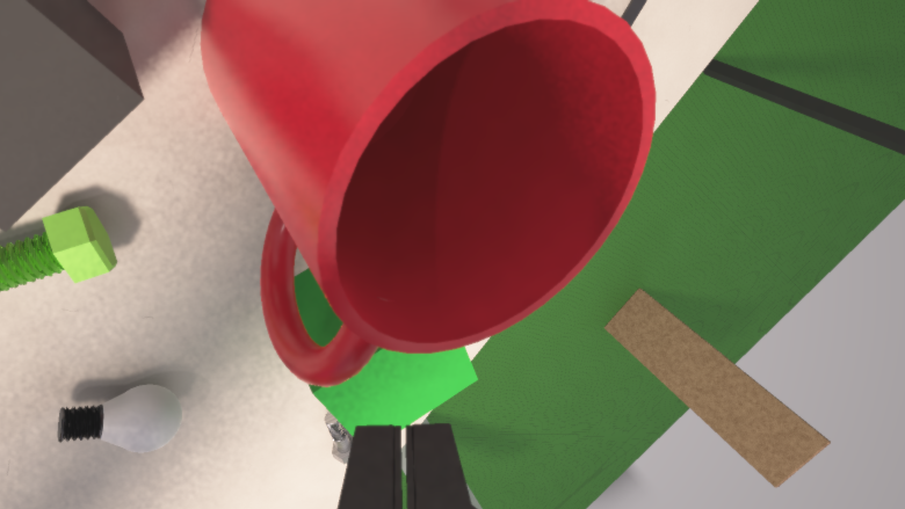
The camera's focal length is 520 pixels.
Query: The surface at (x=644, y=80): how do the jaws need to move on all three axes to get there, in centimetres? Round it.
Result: Shift 4 centimeters right, 8 centimeters up and 1 centimeter forward.
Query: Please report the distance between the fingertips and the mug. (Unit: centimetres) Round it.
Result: The mug is 8 centimeters away.
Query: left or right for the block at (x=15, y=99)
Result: I'd say left.
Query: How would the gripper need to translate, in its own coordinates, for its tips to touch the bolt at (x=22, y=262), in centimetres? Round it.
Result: I'd say 10 centimeters left, 3 centimeters up and 4 centimeters forward.
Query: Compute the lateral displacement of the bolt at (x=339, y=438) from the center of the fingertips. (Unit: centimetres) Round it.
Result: Probably 3 centimeters left.
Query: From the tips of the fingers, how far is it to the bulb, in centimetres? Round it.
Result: About 12 centimeters from the bulb.
